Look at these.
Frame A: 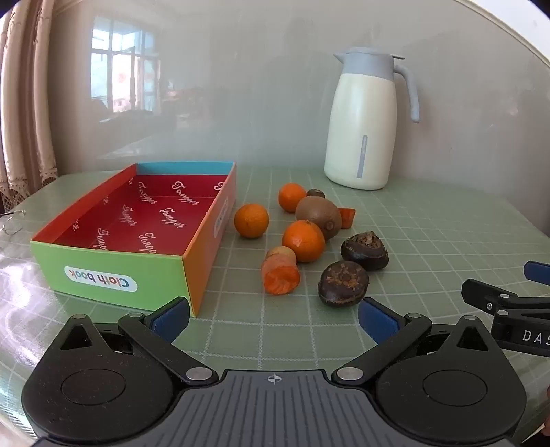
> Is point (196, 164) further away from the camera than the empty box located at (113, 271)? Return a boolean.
True
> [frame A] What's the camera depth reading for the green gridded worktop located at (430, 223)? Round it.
34 centimetres
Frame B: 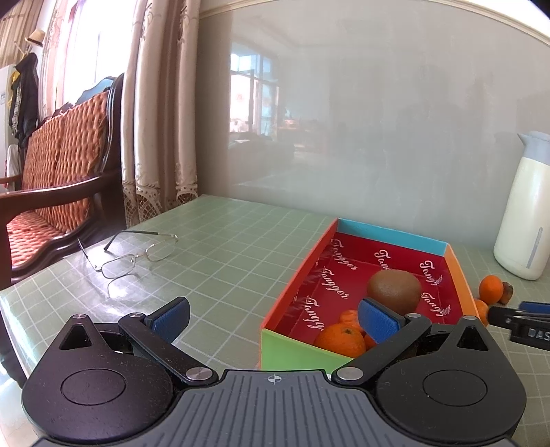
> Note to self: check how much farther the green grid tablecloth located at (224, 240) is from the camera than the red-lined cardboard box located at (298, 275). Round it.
18 centimetres
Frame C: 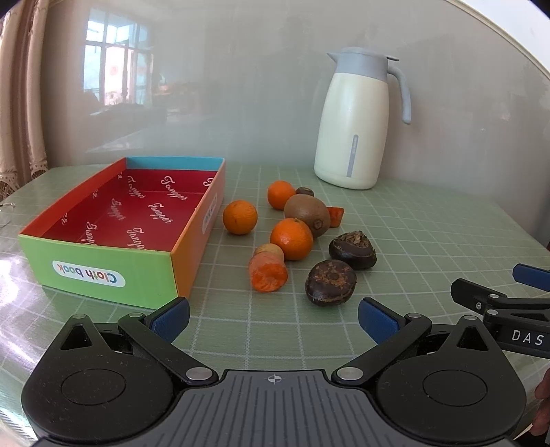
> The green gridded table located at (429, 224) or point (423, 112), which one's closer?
The green gridded table located at (429, 224)
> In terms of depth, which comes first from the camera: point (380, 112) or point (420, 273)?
Point (420, 273)
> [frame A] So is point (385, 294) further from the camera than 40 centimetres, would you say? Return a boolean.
False
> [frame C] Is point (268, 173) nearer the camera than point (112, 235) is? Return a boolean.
False
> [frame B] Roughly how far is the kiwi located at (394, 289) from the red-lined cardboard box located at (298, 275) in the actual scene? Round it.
10 centimetres
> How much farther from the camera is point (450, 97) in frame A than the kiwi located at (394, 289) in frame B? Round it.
21 centimetres
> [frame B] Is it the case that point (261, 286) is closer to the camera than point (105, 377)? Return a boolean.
False
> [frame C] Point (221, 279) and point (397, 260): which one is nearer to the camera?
Point (221, 279)
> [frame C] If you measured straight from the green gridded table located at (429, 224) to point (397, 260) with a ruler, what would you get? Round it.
15 centimetres
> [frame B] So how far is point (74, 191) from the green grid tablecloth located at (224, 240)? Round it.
46 centimetres
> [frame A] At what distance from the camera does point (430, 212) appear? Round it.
38 centimetres
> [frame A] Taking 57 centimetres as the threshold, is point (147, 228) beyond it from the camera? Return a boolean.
False
